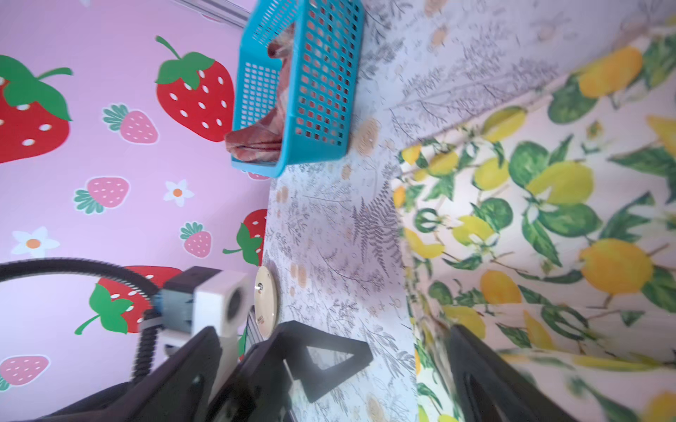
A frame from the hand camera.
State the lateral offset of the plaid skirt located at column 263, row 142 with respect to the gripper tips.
0.118 m left

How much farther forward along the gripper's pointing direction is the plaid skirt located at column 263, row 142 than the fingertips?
0.356 m

